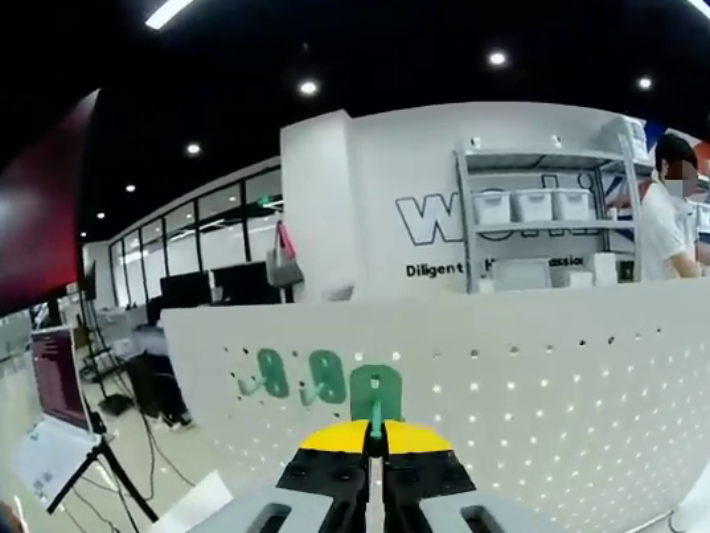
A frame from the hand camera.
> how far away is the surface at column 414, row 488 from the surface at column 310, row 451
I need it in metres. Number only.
0.035
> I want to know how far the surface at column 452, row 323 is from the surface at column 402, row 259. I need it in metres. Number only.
2.471
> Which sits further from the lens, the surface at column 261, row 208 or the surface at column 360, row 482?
surface at column 261, row 208
